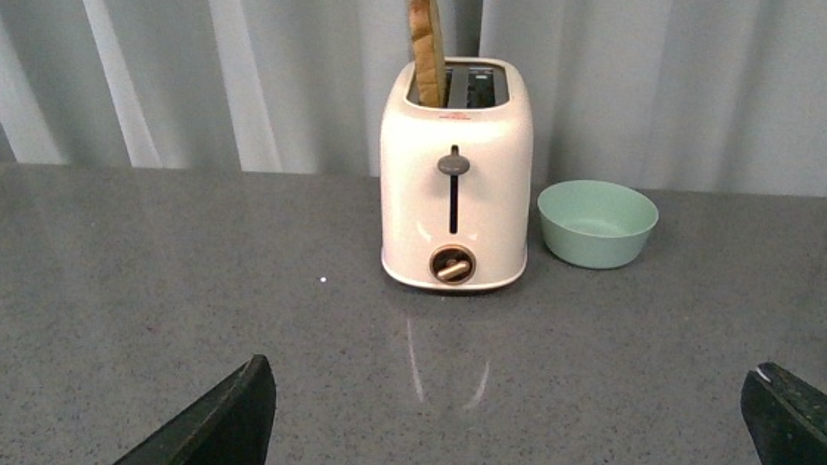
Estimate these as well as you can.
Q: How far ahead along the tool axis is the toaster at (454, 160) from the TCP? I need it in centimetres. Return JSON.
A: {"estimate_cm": 34.1}
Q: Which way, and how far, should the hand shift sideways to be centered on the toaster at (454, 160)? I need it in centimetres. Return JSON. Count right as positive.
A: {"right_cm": -0.6}
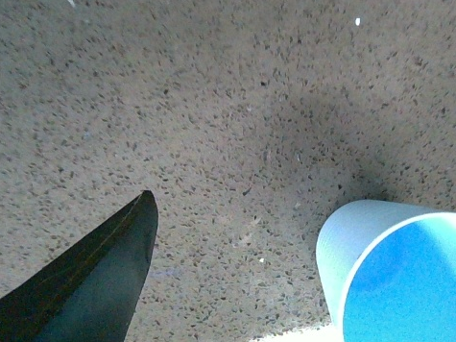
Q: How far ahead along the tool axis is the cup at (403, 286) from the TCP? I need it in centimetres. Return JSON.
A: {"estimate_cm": 5.7}
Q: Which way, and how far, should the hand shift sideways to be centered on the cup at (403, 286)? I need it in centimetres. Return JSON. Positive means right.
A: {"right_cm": 6.2}
